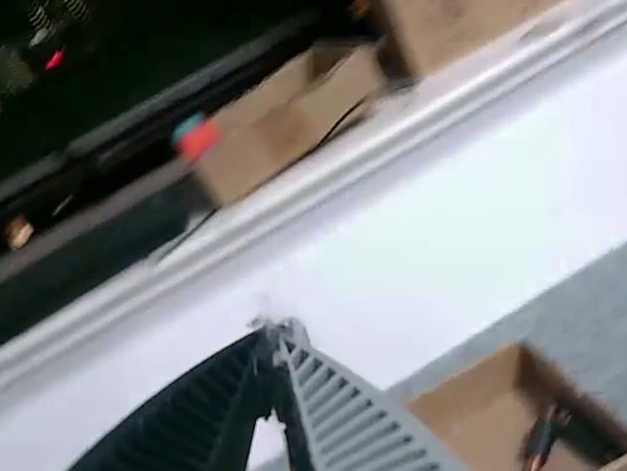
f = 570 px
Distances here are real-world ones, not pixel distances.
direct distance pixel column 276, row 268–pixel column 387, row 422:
432 millimetres
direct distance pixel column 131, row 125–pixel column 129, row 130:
9 millimetres
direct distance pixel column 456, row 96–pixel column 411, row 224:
124 millimetres
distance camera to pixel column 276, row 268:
526 millimetres
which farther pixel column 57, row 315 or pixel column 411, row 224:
pixel column 411, row 224
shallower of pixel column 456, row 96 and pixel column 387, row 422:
pixel column 387, row 422
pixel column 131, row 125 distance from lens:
711 millimetres
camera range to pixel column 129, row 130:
706 millimetres
